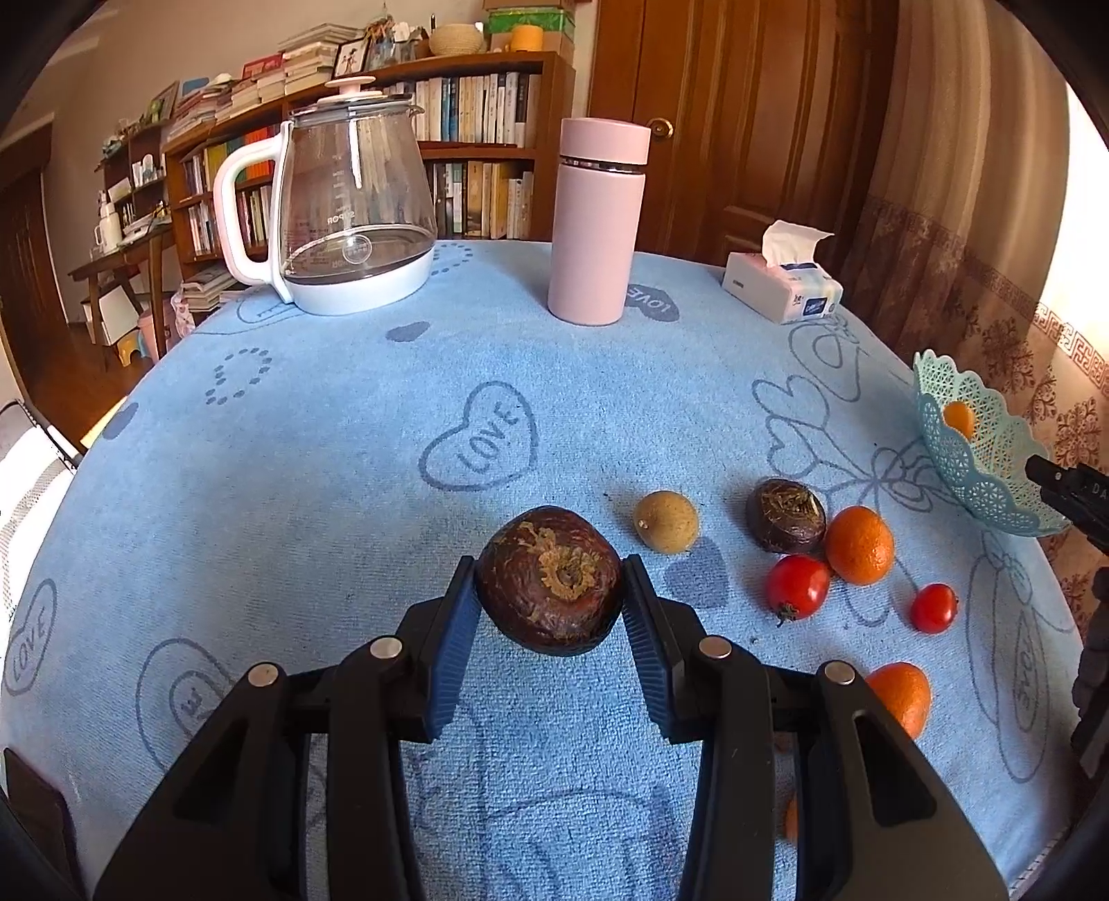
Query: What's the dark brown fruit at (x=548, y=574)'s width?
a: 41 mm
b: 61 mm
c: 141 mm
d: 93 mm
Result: a: 41 mm
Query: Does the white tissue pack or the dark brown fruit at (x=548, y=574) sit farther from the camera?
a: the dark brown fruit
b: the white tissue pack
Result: b: the white tissue pack
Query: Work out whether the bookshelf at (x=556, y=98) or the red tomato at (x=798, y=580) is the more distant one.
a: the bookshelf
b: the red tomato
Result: a: the bookshelf
